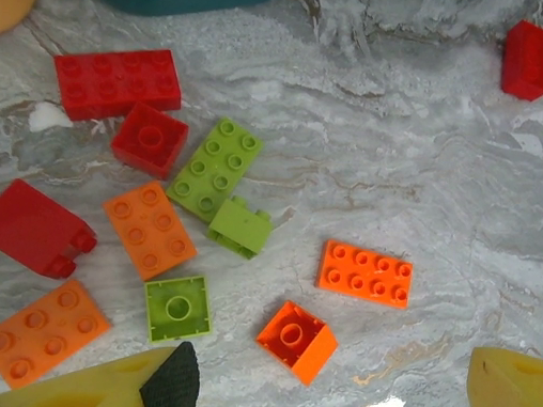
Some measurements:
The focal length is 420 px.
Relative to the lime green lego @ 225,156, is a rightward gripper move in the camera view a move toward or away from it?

away from

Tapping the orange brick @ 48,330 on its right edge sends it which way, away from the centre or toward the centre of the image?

away from the centre

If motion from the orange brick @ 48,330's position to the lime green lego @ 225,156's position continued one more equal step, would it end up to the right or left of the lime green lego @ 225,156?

right

